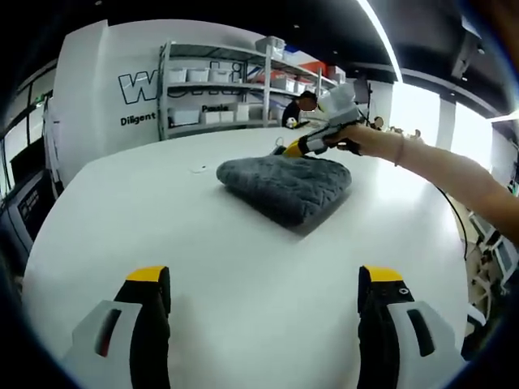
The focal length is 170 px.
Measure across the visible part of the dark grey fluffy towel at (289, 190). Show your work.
Actual size ≈ 19.7 cm
Opposite edges: (230, 190), (345, 190)
Size in the image = 345 - 230 = 115 px
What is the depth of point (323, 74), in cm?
376.8
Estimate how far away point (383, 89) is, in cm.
370.1
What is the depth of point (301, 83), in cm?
272.2
